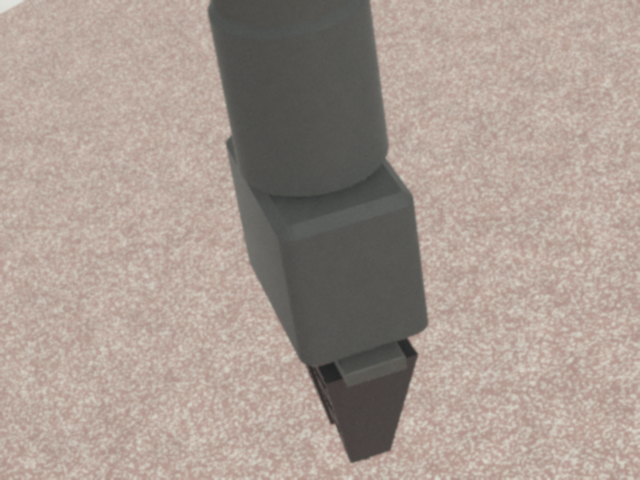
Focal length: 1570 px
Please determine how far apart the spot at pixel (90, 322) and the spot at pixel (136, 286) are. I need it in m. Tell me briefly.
About 0.12 m.
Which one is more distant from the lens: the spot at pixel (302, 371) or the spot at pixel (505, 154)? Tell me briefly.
The spot at pixel (505, 154) is the farther one.
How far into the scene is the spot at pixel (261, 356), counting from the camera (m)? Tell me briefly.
Somewhere near 2.59 m.
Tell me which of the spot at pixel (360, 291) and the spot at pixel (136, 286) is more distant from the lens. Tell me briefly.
The spot at pixel (136, 286) is more distant.
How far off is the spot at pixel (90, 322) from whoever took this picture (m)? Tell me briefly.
The spot at pixel (90, 322) sits about 2.84 m away.
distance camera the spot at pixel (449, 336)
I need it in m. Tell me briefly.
It's roughly 2.48 m from the lens.
